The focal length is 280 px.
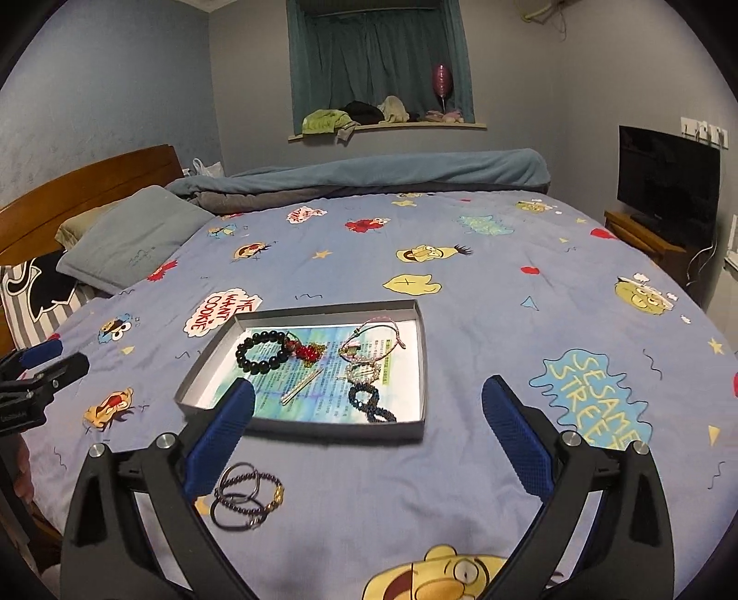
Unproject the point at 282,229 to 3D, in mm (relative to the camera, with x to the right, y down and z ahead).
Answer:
(-266, -237, 870)

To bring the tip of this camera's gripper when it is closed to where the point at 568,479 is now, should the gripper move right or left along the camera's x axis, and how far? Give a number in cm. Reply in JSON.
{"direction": "right", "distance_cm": 4.8}

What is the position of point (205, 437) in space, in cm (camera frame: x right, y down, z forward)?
(-4.6, 3.9, 6.6)

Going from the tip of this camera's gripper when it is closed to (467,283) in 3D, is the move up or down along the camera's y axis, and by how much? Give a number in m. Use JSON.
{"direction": "up", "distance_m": 0.070}

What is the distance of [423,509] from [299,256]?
0.60 m

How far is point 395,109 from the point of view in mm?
2036

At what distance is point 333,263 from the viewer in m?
0.61

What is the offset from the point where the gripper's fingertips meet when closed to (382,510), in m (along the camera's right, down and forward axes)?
(0.013, 0.131, 0.055)

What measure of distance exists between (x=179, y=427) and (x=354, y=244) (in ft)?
1.80

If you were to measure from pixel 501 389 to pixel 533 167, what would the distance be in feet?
4.10

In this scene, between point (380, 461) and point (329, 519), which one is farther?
point (380, 461)

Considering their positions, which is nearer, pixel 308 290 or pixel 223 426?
pixel 223 426

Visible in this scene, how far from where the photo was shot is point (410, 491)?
195 millimetres

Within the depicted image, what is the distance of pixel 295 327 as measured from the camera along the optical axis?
0.42 m

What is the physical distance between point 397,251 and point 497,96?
83.36 inches

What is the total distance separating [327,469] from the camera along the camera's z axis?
0.741 ft

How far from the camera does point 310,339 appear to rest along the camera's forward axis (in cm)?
39.7

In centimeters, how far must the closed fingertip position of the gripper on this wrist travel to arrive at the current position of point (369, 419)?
16.3

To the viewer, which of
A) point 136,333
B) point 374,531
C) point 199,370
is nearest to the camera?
point 374,531

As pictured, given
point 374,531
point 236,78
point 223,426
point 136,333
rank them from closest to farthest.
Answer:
1. point 223,426
2. point 374,531
3. point 136,333
4. point 236,78

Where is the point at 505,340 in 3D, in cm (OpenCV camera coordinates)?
(18.0, 4.9, 33.2)

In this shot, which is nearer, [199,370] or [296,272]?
[199,370]

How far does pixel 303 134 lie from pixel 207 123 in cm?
87.1

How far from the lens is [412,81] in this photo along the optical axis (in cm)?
213.3

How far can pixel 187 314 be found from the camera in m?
0.50

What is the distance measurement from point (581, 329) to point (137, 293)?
38.45 inches

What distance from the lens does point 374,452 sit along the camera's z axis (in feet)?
0.78
